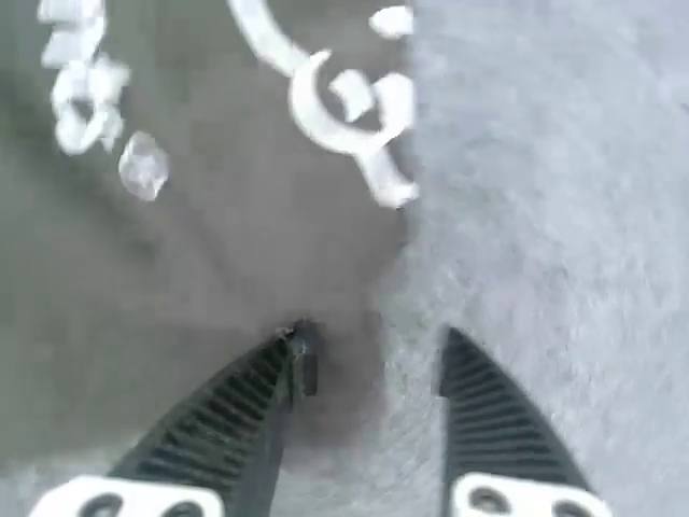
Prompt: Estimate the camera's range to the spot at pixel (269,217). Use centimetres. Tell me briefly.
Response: The range from the camera to the spot at pixel (269,217) is 16.3 centimeters.

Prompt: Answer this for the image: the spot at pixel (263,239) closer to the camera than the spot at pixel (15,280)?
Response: no

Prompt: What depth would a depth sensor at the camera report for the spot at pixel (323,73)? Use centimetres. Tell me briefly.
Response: From the viewpoint of this photo, the spot at pixel (323,73) is 16.0 centimeters away.

